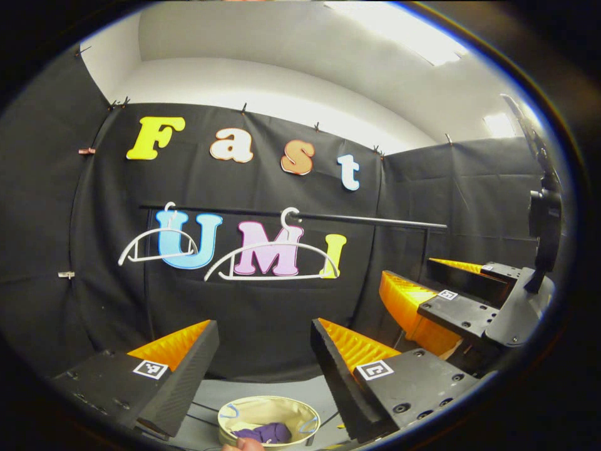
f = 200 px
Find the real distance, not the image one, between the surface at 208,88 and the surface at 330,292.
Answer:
1643mm
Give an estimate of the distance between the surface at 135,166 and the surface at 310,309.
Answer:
1298mm
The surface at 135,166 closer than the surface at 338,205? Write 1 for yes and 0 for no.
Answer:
1
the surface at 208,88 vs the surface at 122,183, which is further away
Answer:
The surface at 208,88
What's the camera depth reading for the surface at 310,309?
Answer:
1041mm
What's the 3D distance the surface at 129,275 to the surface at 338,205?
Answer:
1237mm
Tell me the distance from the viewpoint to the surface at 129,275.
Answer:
703mm
